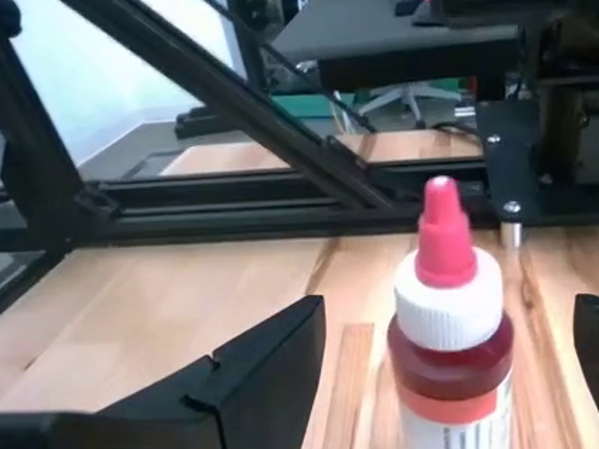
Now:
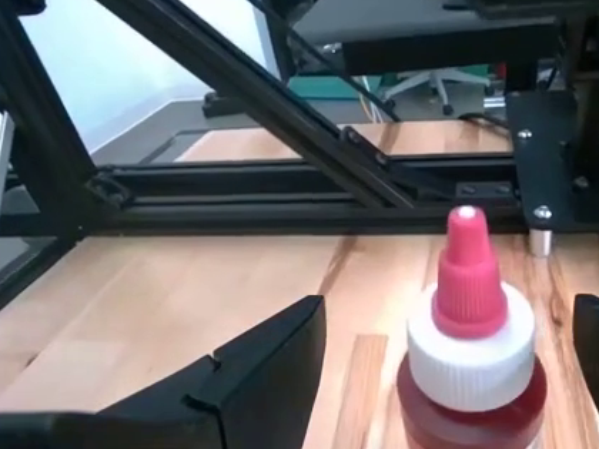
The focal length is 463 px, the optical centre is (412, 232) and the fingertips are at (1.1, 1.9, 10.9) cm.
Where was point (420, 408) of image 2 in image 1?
[407, 355]
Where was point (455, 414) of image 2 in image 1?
[437, 354]
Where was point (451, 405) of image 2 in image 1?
[433, 347]
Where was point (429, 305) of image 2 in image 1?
[413, 264]
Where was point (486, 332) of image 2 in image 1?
[461, 281]
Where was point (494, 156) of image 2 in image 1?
[465, 160]
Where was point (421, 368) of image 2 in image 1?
[408, 318]
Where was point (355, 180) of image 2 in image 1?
[338, 184]
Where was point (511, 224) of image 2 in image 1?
[484, 221]
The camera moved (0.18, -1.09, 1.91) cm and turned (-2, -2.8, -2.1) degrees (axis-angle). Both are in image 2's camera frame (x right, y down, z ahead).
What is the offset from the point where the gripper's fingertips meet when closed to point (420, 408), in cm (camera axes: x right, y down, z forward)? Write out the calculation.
Match in image 1: (407, 355)
Lens distortion: small
Without the rotation = (407, 355) rotated by (2, 2.8, 2.1) degrees = (425, 338)
Parallax in y = 338 − 408 = -70 px
Pixels from centre = 338 − 232 = 106 px
Depth = (focal length × move down − pixels from centre × move ahead) ÷ parallax = (463 × (-1.09) − 106 × 1.91) ÷ (-70) = (-504.67 − 202.46) ÷ (-70) = -707.13 ÷ (-70) = 10.1 cm
Right of the camera = (x − centre x) × depth ÷ focal length = (420 − 412) × 10.1 ÷ 463 = 0.2 cm
Down from the camera = (y − centre y) × depth ÷ focal length = (408 − 232) × 10.1 ÷ 463 = 3.8 cm
Offset = (right, down, depth) − fingertips = (0.2, 3.8, 10.1) − (1.1, 1.9, 10.9) = (-0.9, 1.9, -0.8) cm
If I closed now, would that point be between the fingertips? maybe
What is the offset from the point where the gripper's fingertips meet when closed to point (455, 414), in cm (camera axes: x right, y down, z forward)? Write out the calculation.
Match in image 1: (437, 354)
Lens distortion: small
Without the rotation = (437, 354) rotated by (2, 2.8, 2.1) degrees = (455, 339)
Parallax in y = 339 − 414 = -75 px
Pixels from centre = 339 − 232 = 107 px
Depth = (focal length × move down − pixels from centre × move ahead) ÷ parallax = (463 × (-1.09) − 107 × 1.91) ÷ (-75) = (-504.67 − 204.37) ÷ (-75) = -709.04 ÷ (-75) = 9.5 cm
Right of the camera = (x − centre x) × depth ÷ focal length = (455 − 412) × 9.5 ÷ 463 = 0.9 cm
Down from the camera = (y − centre y) × depth ÷ focal length = (414 − 232) × 9.5 ÷ 463 = 3.7 cm
Offset = (right, down, depth) − fingertips = (0.9, 3.7, 9.5) − (1.1, 1.9, 10.9) = (-0.2, 1.8, -1.4) cm
If I closed now, would that point be between the fingertips? maybe
